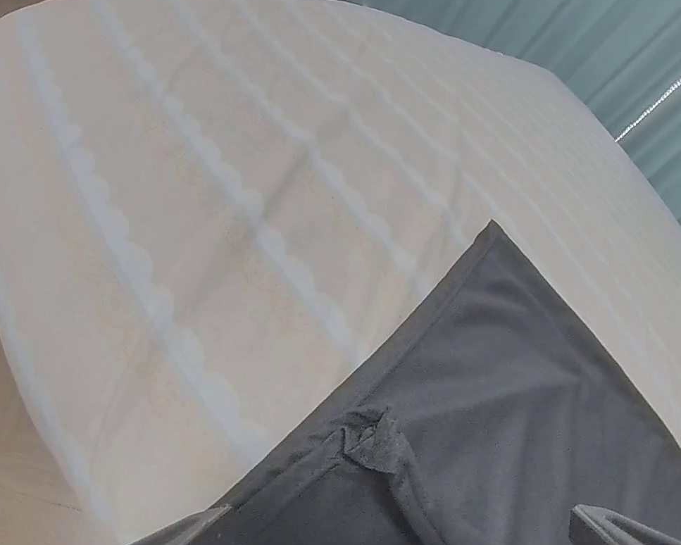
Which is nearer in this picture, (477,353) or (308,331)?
(308,331)

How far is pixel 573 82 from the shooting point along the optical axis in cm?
125.9

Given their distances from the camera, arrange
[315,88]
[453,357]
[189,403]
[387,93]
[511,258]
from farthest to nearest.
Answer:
[387,93] → [315,88] → [511,258] → [453,357] → [189,403]

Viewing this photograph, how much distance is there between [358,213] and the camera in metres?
0.265

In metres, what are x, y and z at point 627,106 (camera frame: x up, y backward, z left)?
(0.713, -1.122, -1.083)

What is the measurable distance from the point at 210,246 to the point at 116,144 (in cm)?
10.3

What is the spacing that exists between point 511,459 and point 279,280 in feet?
0.590

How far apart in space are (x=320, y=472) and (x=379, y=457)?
0.032m

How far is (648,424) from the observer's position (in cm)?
25.9

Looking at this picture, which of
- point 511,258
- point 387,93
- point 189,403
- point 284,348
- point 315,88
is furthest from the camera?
point 387,93

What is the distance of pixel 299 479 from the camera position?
15.2 centimetres

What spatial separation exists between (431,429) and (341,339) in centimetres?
7.2

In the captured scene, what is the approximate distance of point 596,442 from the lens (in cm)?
22.1

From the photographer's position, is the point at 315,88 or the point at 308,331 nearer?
the point at 308,331

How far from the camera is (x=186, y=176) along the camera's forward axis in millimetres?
228

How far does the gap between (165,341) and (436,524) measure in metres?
0.166

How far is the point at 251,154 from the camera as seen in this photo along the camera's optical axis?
0.848 feet

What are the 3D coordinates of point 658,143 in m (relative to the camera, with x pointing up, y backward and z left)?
(0.565, -1.067, -1.190)

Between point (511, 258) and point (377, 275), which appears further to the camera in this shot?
point (511, 258)

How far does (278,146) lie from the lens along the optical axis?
27.4cm

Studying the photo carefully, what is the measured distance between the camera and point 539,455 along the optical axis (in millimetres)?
197

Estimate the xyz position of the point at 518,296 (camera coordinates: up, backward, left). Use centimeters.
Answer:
(-1.6, -27.9, -14.7)

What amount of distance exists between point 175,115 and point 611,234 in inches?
22.78
